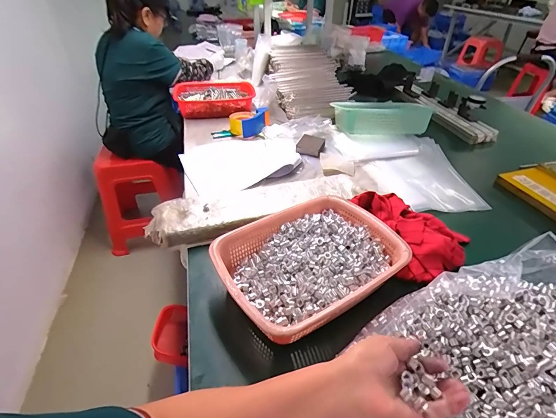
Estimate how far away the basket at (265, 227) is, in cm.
54.1
